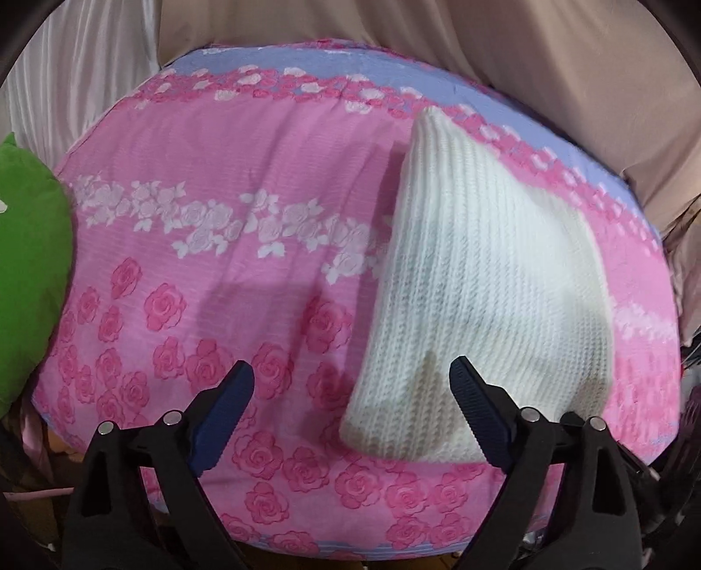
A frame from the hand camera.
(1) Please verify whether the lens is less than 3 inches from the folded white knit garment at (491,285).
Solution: No
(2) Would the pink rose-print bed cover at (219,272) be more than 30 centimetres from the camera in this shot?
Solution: No
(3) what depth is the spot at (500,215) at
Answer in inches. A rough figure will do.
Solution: 6 inches
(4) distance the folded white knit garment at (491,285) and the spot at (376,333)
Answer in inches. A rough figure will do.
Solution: 3 inches
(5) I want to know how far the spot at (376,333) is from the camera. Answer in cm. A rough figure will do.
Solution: 14 centimetres
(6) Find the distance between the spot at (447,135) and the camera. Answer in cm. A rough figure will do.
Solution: 18 centimetres
